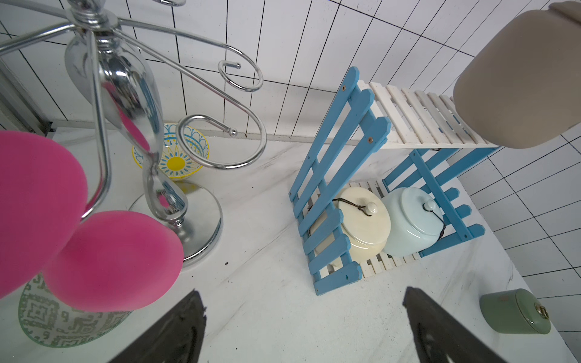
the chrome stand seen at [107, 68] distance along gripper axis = 9.2 centimeters
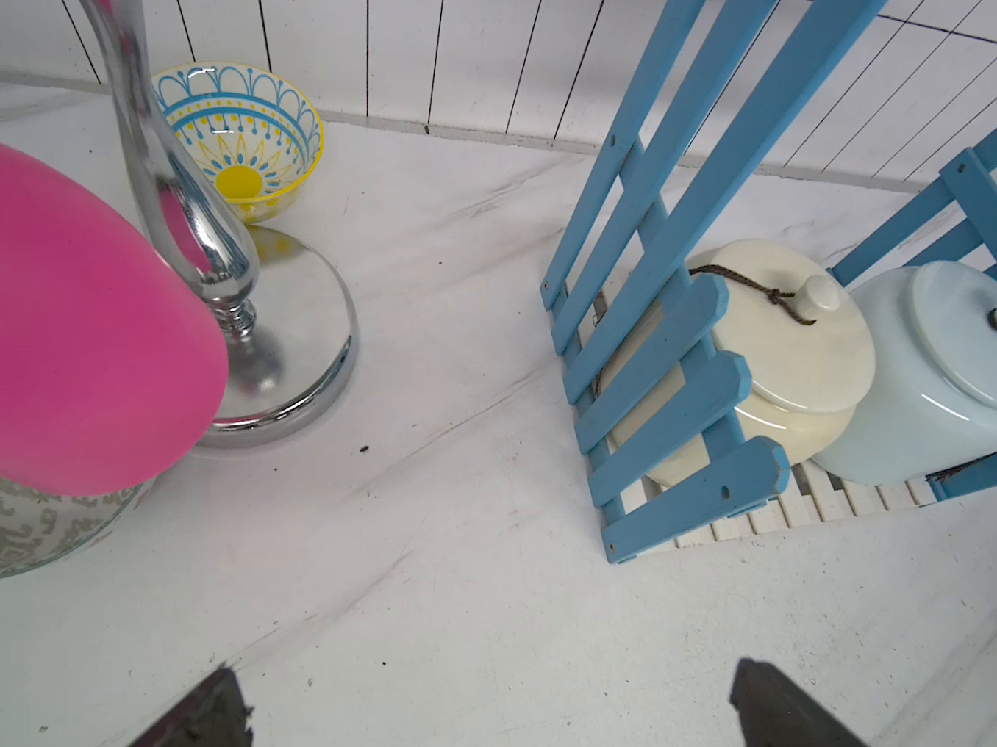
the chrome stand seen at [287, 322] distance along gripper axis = 24.0 centimeters
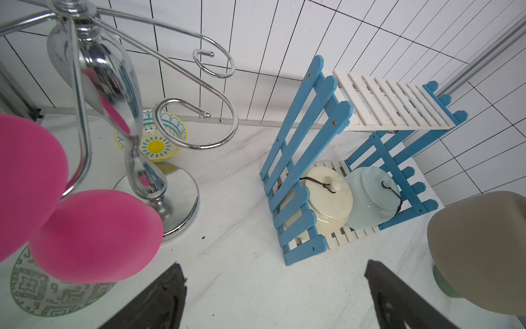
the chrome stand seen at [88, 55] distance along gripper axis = 8.8 centimeters
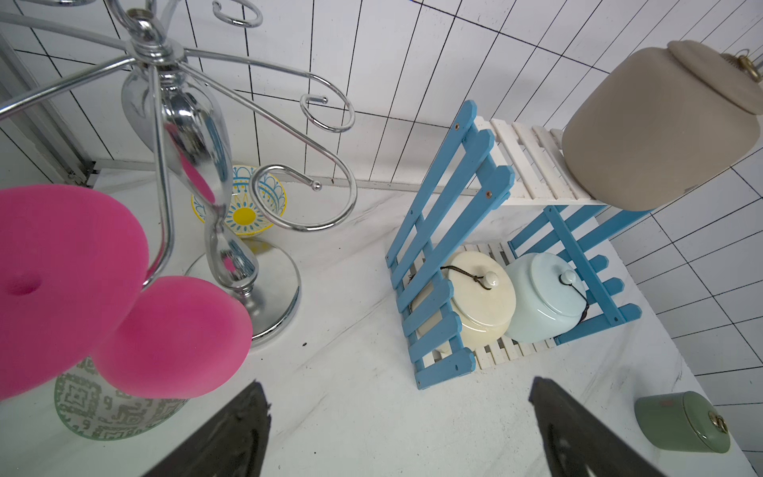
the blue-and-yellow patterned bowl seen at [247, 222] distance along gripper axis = 32.4 centimeters
